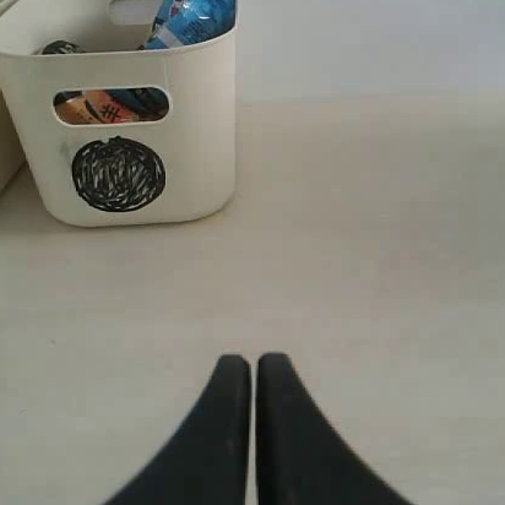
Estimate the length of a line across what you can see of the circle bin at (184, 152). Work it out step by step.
Actual size ≈ 16.0 cm
Edge pixels: (7, 103), (235, 91)
Size in the image = √((235 - 7)² + (103 - 91)²) = 228 px
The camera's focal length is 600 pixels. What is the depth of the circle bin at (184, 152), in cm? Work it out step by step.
Distance = focal length · actual size / size in the image = 600 · 16.0 / 228 = 42.1 cm
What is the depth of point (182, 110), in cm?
42.4
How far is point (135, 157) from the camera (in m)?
0.445
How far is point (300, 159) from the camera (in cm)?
57.3
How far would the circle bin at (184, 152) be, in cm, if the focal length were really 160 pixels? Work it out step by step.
Distance = focal length · actual size / size in the image = 160 · 16.0 / 228 = 11.2 cm
